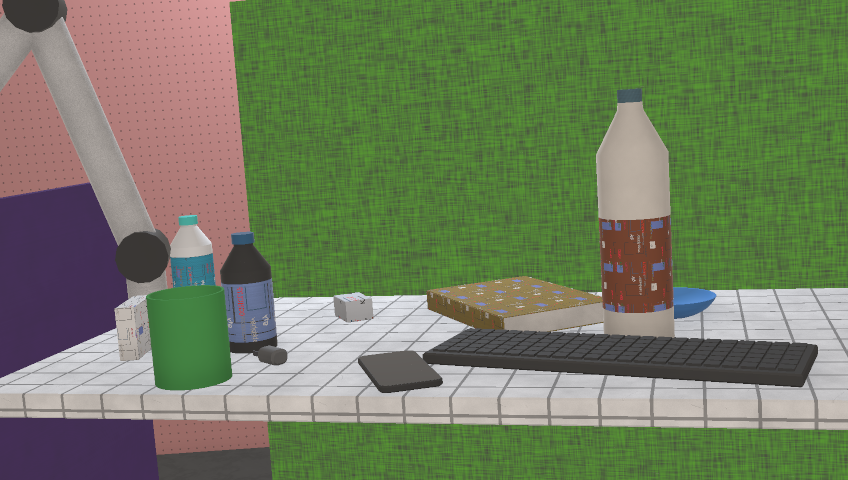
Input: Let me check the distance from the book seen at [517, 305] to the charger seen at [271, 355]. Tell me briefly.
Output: I get 35 cm.
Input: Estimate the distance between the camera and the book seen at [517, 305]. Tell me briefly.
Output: It's 142 cm away.
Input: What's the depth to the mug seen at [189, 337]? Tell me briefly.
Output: Around 120 cm.
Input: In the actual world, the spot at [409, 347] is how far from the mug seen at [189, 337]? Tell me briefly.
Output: They're about 29 cm apart.
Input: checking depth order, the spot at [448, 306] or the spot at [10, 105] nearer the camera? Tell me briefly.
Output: That would be the spot at [448, 306].
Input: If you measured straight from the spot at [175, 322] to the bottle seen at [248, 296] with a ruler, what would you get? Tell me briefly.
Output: About 17 cm.
